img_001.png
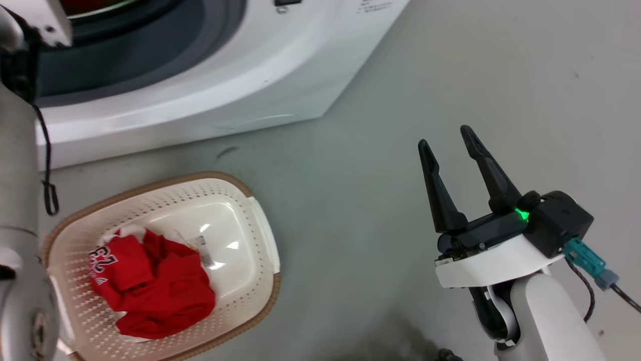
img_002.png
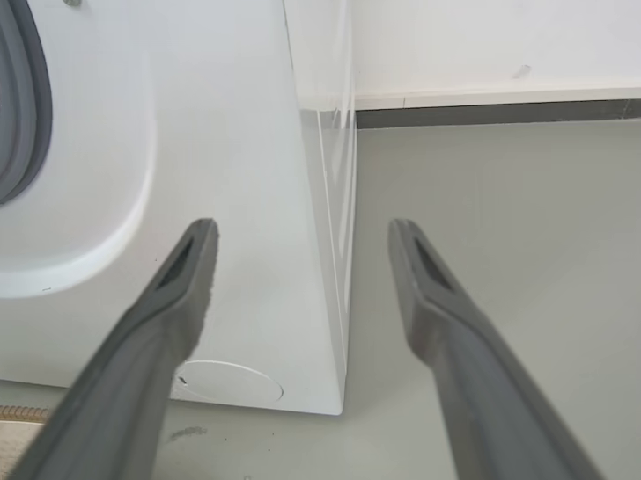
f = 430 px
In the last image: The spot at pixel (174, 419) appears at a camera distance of 0.519 meters.
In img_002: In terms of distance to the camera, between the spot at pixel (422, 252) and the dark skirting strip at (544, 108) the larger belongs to the dark skirting strip at (544, 108).
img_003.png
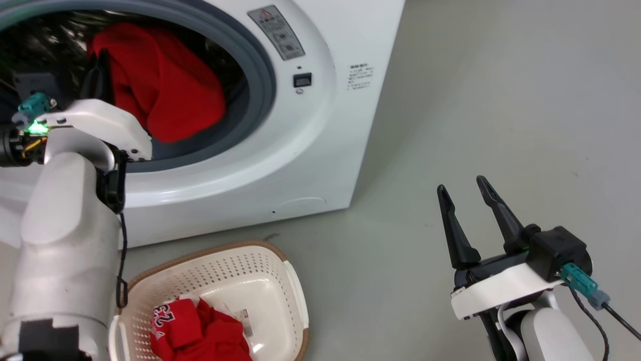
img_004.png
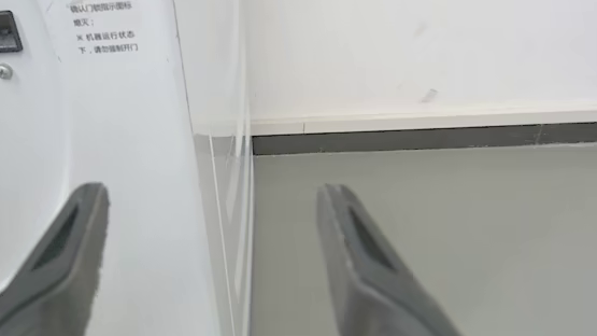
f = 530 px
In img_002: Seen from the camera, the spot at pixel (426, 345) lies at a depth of 0.087 meters.
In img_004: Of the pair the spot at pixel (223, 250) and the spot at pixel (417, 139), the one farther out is the spot at pixel (417, 139).
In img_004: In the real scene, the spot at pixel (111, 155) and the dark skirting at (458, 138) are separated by 0.812 meters, point to point.
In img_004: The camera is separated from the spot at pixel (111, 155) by 0.280 meters.
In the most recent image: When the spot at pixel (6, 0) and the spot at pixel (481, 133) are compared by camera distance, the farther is the spot at pixel (481, 133).
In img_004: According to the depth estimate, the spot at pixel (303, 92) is 0.948 meters from the camera.
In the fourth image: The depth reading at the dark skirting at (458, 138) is 0.997 meters.
